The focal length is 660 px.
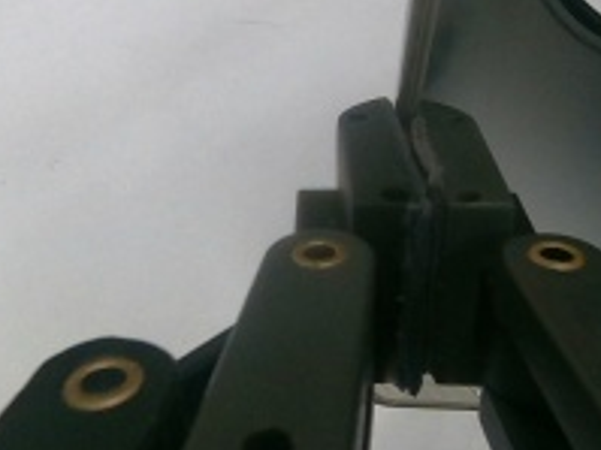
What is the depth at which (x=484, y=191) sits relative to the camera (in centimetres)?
8.7

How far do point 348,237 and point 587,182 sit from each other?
0.252 ft

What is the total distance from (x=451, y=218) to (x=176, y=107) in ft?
0.632

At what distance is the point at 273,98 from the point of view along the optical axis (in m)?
0.266

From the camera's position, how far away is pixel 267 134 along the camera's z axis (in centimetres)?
25.8

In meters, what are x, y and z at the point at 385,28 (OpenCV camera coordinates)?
(0.039, -0.089, 0.292)

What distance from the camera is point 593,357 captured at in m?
0.061

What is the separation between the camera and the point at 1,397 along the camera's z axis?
0.661 ft

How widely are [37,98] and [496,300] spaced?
22.2 centimetres

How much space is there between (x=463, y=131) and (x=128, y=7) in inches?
8.53

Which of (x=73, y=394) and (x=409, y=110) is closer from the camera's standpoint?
(x=73, y=394)

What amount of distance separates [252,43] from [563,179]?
0.176 m

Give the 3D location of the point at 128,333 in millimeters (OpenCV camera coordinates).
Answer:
(-54, 34, 214)

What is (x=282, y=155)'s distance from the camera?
0.830ft

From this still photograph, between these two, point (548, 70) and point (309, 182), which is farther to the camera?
point (309, 182)

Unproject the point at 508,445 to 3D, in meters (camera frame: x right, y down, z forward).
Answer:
(0.026, 0.027, 0.079)

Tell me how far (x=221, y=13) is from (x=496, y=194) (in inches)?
8.91

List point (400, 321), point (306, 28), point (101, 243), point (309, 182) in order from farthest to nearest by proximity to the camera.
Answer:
1. point (306, 28)
2. point (309, 182)
3. point (101, 243)
4. point (400, 321)

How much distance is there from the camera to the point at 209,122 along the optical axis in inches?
10.14

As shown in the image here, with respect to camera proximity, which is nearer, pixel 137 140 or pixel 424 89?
pixel 424 89

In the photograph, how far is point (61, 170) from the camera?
9.47 inches

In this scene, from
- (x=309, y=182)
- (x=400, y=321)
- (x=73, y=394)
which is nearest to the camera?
(x=73, y=394)

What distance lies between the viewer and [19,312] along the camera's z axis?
214mm
